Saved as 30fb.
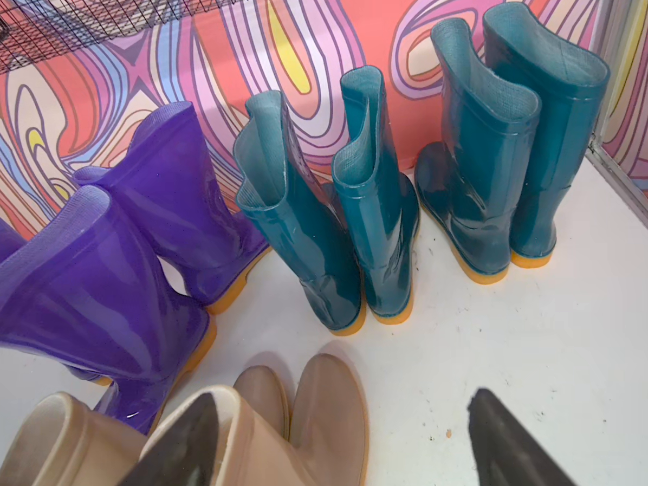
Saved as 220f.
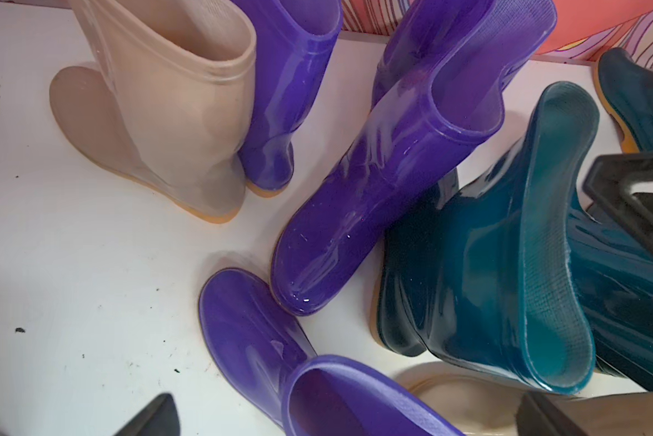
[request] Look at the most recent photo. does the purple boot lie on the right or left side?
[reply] right
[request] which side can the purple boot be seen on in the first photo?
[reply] left
